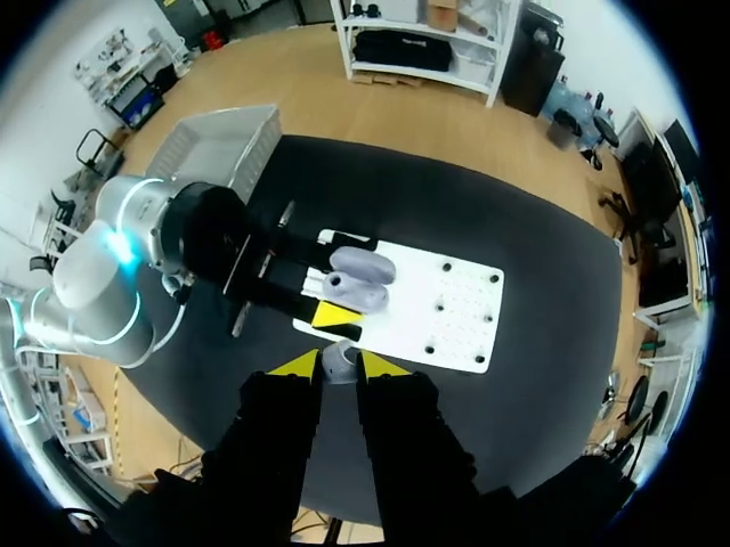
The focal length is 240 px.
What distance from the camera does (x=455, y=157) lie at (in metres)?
1.23

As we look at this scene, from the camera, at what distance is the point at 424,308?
12.86 inches

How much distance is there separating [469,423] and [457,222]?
12.60 inches

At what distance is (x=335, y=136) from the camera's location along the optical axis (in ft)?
4.51

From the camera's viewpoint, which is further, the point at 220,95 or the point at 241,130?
the point at 220,95

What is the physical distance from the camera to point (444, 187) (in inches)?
14.92

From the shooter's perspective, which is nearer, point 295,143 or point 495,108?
point 295,143

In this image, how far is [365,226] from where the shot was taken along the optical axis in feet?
1.24

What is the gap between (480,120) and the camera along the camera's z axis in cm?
129.4

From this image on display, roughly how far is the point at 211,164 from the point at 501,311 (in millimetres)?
661

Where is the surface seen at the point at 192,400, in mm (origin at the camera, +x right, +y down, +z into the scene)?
(-292, 251, 327)

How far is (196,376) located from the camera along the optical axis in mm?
339

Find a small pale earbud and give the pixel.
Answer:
(338,360)

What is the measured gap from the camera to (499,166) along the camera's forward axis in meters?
1.19

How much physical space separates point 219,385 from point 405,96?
192.0 centimetres

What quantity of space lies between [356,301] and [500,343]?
0.896ft

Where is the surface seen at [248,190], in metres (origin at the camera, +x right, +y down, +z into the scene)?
(-0.188, -0.140, 0.408)

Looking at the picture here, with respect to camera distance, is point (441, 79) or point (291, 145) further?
point (441, 79)

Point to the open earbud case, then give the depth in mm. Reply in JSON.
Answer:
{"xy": [359, 279], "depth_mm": 178}
